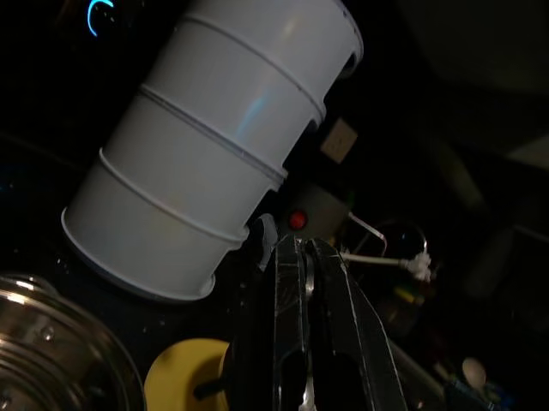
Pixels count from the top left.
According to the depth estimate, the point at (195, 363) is 0.34 m from the camera.
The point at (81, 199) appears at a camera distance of 0.42 m.
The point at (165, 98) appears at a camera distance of 0.39 m.
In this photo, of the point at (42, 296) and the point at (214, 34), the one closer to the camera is the point at (42, 296).
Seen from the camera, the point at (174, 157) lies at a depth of 0.39 m.
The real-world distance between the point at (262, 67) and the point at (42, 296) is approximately 0.30 m.
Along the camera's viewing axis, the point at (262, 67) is 0.39 m out.
